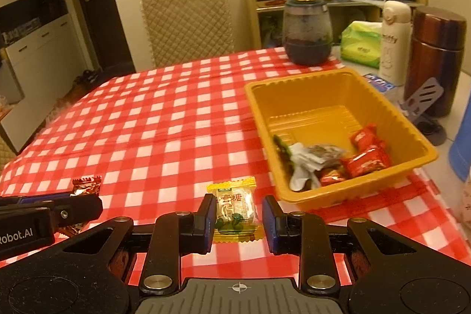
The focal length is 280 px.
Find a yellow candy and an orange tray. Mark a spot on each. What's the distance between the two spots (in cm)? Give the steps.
Yellow candy: at (235, 209), depth ≈ 13.0 cm
Orange tray: at (422, 138), depth ≈ 31.3 cm
Gap in the image plane ≈ 24.8 cm
Depth gap = 31.3 − 13.0 = 18.3 cm
Distance = √(gap in the image plane² + depth gap²) = √(24.8² + 18.3²) = 30.8 cm
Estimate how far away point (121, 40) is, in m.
2.971
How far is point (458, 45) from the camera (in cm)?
35.6
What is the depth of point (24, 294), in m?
0.041
